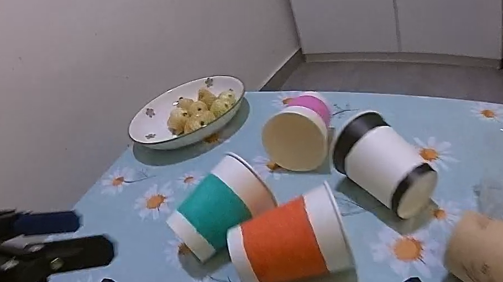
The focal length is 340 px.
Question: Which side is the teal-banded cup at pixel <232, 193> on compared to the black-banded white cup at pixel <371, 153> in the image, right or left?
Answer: left

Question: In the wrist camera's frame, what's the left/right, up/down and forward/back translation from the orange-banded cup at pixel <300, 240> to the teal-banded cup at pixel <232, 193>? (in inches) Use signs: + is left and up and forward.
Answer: 2.1, 1.4, 2.3

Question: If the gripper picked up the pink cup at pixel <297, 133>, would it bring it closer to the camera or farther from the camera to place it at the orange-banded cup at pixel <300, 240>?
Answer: closer

